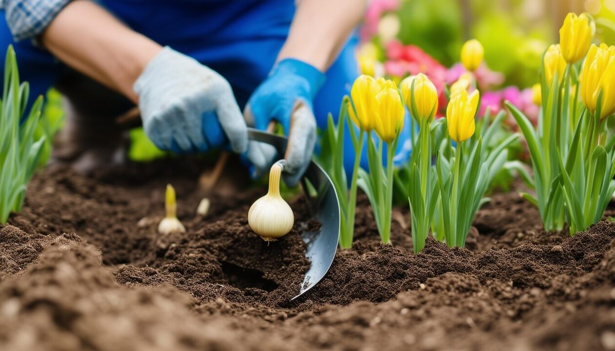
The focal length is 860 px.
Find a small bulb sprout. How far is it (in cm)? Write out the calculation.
Position in the image: (271, 210)
Opposite edges: (268, 241), (276, 162)
Size in pixels = sqrt((276 - 268)^2 + (241 - 162)^2) = 79 px
True size: about 8.8 cm
Distance from the camera = focal length * true size / size in pixels = 860 * 8.8 / 79 = 95.8 cm
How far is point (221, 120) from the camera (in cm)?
110.7
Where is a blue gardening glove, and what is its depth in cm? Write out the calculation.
Position in the image: (290, 113)
Opposite edges: (285, 181), (292, 58)
Size in pixels = sqrt((292 - 285)^2 + (181 - 58)^2) = 123 px
True size: about 16.2 cm
Distance from the camera = focal length * true size / size in pixels = 860 * 16.2 / 123 = 113.3 cm
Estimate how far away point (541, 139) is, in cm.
105.3
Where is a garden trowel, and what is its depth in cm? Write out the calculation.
Position in the image: (317, 209)
Opposite edges: (283, 136), (328, 269)
Size in pixels = sqrt((328 - 283)^2 + (269 - 136)^2) = 140 px
True size: about 16.6 cm
Distance from the camera = focal length * true size / size in pixels = 860 * 16.6 / 140 = 102.0 cm
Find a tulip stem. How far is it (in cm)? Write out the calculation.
Position in the image: (353, 194)
Opposite edges: (347, 247), (360, 130)
Size in pixels = sqrt((360 - 347)^2 + (247 - 130)^2) = 118 px
True size: about 13.9 cm
Distance from the camera = focal length * true size / size in pixels = 860 * 13.9 / 118 = 101.3 cm
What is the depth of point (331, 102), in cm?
147.7
